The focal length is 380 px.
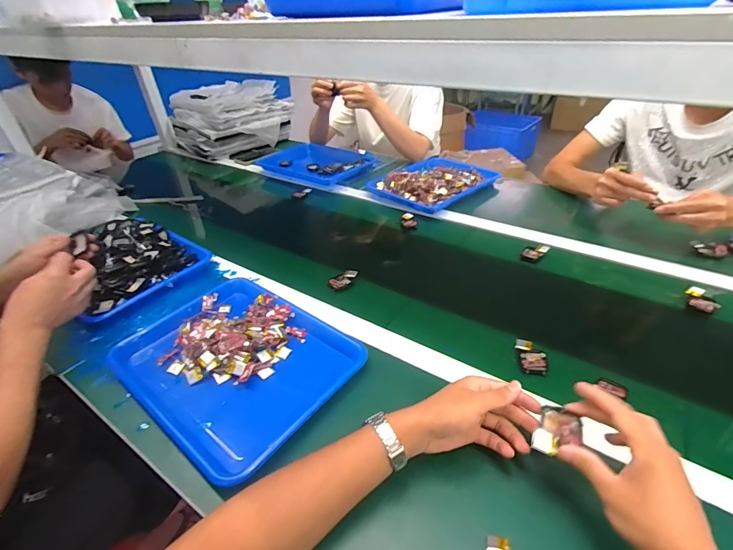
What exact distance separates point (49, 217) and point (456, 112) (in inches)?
90.08

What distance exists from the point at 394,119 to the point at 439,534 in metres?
1.015

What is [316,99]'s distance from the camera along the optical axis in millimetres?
1108

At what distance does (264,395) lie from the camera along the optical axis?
1.709ft

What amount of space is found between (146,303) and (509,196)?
0.880 metres

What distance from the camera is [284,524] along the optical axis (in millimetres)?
330

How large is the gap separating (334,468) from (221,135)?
1.203m

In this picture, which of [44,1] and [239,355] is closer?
[239,355]

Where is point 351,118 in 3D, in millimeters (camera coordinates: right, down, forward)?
(-55, -558, 1366)

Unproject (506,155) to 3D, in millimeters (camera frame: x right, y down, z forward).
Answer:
(879, -748, 2370)

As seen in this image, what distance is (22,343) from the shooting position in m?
0.518

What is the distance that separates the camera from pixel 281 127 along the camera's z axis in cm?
138.8

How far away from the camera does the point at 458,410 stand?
1.262ft

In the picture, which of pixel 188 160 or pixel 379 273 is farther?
pixel 188 160

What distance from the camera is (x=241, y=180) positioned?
4.379ft

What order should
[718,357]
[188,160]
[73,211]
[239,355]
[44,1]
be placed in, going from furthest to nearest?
[188,160], [73,211], [718,357], [44,1], [239,355]

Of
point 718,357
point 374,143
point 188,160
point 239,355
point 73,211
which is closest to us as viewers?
point 239,355

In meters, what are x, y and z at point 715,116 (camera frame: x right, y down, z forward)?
(0.749, -0.341, 0.801)

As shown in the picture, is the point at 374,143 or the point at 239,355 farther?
the point at 374,143

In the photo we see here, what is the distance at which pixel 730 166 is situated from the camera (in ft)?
2.699

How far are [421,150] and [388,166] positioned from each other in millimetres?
110

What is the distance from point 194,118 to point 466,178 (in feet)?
3.047

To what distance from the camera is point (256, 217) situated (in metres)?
1.467
